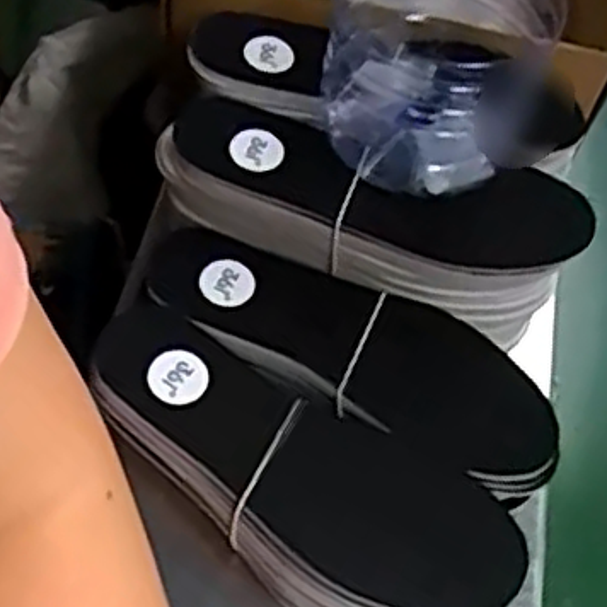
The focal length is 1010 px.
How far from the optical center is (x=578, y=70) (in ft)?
1.73

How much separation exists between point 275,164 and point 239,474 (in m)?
0.15

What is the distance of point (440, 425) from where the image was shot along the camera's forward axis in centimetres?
45.9

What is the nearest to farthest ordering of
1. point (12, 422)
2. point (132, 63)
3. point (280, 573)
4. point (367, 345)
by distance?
point (12, 422), point (280, 573), point (367, 345), point (132, 63)

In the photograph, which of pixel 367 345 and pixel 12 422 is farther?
pixel 367 345

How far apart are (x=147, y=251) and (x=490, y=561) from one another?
0.21 metres

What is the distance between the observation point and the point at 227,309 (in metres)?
0.49

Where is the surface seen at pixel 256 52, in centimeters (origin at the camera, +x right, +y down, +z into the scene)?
(-2.5, -13.5, 53.4)

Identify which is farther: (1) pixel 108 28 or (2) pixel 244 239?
(1) pixel 108 28

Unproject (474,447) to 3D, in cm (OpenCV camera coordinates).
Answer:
(7.7, 6.4, 45.3)

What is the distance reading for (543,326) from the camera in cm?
56.4

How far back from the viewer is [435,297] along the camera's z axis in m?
0.49

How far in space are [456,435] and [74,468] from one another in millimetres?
231

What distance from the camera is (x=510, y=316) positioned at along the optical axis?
0.51 meters

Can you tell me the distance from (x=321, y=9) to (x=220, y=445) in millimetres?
238

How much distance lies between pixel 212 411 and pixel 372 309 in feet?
0.31

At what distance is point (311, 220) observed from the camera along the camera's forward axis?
18.93 inches

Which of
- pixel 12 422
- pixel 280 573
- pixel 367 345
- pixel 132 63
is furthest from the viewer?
pixel 132 63

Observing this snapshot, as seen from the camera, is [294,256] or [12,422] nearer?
[12,422]

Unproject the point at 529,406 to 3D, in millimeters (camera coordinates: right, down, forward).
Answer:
(104, 47, 466)

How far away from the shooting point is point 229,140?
1.635 feet

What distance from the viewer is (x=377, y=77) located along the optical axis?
0.52 metres

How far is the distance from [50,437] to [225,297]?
231mm
